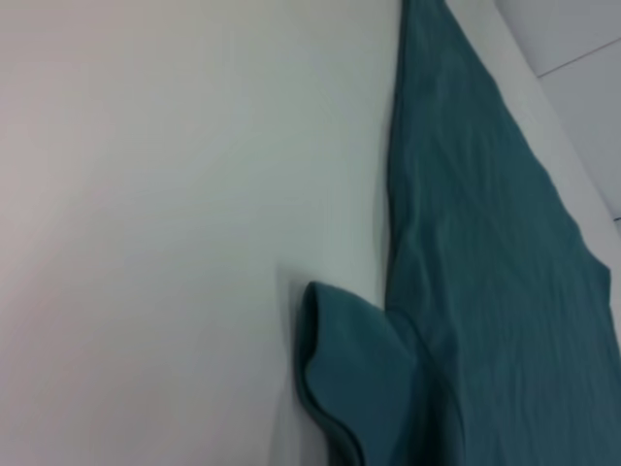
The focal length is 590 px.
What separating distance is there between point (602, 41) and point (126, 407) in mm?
945

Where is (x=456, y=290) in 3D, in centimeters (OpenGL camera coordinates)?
(9.5, -3.3, -37.0)

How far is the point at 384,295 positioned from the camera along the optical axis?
11.67 inches

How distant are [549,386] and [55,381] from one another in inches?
16.17

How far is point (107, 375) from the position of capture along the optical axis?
0.154 m

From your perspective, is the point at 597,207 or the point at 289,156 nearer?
the point at 289,156

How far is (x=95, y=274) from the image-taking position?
161mm

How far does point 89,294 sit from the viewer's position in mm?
157

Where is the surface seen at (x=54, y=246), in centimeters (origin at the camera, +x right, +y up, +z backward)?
(-6.4, -0.2, -15.4)

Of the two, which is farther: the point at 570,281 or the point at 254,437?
the point at 570,281

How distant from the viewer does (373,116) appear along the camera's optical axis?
36.3 cm

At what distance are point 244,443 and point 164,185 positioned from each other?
0.086m

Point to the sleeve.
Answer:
(353, 383)

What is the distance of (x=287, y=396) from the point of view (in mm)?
209

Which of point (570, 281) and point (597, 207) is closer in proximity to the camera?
point (570, 281)

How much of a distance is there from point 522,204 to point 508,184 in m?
0.034

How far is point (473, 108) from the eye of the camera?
544 mm

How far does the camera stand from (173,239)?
189 millimetres
